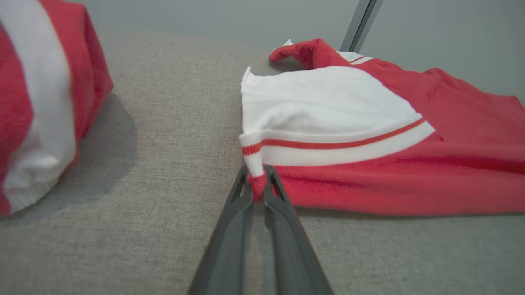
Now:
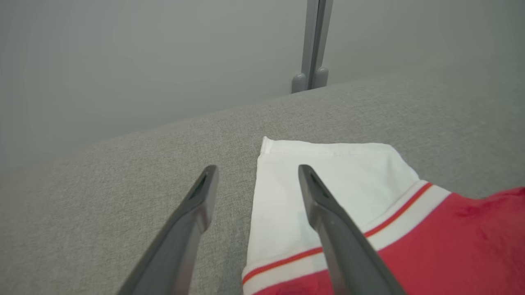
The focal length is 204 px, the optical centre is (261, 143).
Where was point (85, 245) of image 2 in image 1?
[175, 55]
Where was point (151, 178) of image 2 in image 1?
[219, 46]
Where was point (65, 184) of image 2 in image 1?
[158, 36]
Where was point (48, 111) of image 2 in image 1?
[130, 16]
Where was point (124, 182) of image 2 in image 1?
[201, 43]
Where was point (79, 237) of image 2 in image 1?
[170, 52]
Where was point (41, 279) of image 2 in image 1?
[143, 59]
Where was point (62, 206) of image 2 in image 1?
[157, 42]
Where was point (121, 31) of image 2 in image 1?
out of view
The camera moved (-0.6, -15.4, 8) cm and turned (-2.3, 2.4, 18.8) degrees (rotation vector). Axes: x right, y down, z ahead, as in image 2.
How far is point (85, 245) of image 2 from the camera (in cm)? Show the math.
In image 1: (175, 55)
Lens distortion: too large to triangulate
Depth by eye ~ 15.3 cm
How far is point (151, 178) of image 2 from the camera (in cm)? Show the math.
In image 1: (219, 46)
Lens distortion: small
With the camera's turn undone = (219, 46) rotated by (2.3, -2.4, -18.8) degrees = (178, 55)
Shift in y = 55 - 178 = -123 px
Pixels from centre = 55 - 143 = -88 px
Depth = (focal length * move down - pixels from centre * move ahead) / shift = (204 * (-15.4) - (-88) * 8) / (-123) = (-3141.6 - (-704)) / (-123) = -2437.6 / (-123) = 19.8 cm
